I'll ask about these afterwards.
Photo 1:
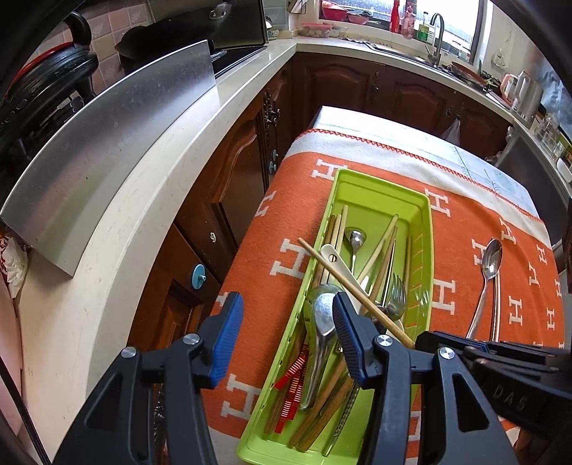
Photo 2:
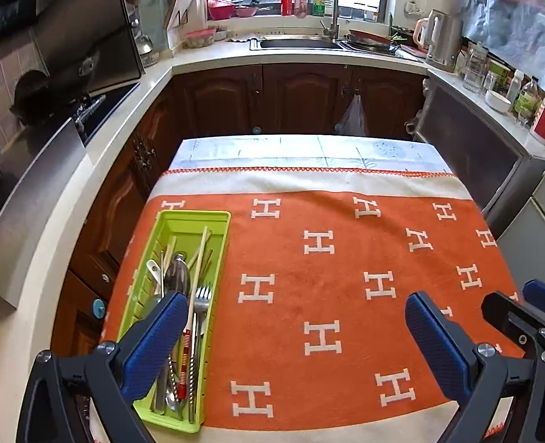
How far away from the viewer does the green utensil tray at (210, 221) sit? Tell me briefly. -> The camera is 0.389 m from the green utensil tray at (210, 221).
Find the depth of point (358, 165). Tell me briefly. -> Close to 0.513 m.
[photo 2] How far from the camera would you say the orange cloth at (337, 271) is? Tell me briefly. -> The depth is 0.355 m.
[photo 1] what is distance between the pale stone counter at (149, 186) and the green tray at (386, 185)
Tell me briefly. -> Estimated: 0.247 m.
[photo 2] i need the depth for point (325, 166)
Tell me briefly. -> The camera is 0.510 m from point (325, 166).
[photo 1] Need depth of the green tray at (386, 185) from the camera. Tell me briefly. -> Somewhere near 0.235 m.
